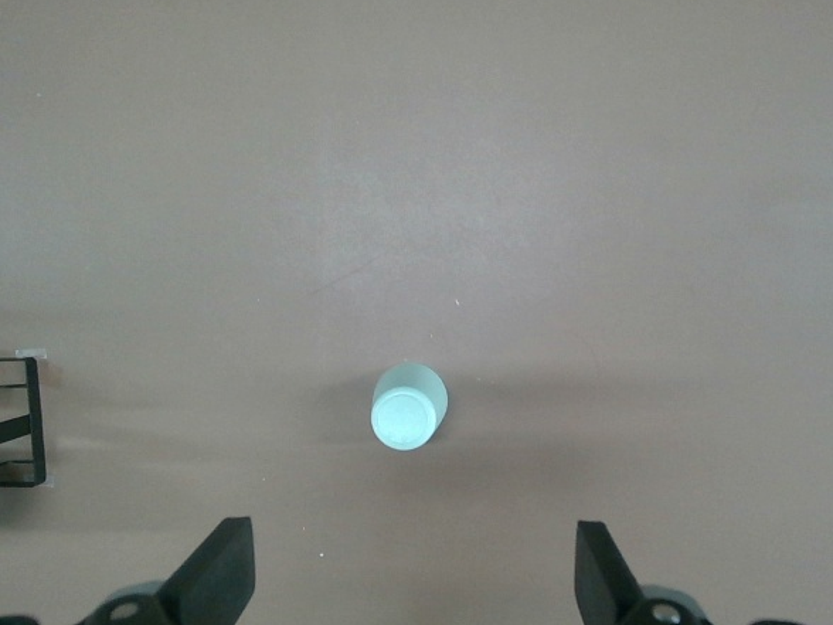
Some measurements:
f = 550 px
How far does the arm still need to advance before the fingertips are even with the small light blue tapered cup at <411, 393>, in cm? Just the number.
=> 30.5
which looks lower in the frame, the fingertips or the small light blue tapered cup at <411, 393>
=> the fingertips
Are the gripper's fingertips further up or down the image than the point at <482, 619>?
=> up
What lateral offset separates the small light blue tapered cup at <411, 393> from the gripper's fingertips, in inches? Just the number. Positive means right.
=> -1.0
